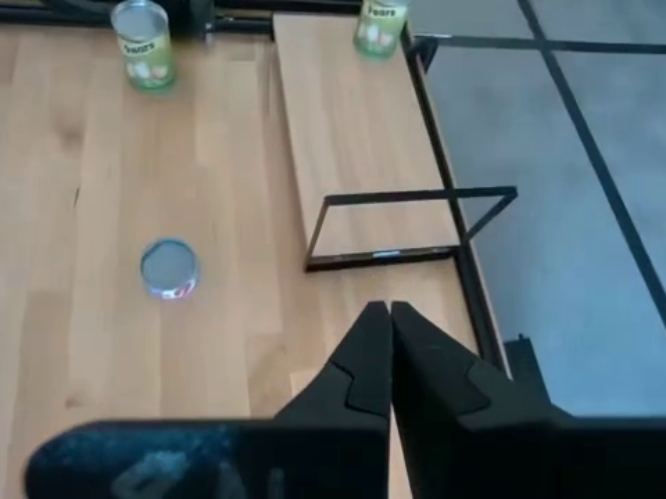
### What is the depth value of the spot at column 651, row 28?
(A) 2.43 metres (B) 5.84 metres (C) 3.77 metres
A

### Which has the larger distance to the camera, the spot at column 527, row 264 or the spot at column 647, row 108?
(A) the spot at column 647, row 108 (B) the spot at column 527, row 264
A

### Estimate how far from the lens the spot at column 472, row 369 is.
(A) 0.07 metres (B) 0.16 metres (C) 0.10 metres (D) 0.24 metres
A

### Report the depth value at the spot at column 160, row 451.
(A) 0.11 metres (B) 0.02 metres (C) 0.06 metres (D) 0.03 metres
D

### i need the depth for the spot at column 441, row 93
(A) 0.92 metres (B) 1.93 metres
B

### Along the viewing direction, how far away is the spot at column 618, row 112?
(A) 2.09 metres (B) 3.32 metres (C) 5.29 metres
A

